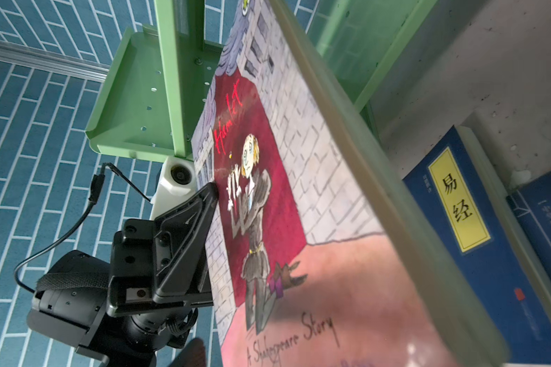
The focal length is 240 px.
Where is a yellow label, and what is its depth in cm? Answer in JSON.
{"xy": [467, 224], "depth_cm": 21.0}
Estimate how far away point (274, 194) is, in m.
0.100
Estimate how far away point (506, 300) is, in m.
0.176
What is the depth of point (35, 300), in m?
0.201
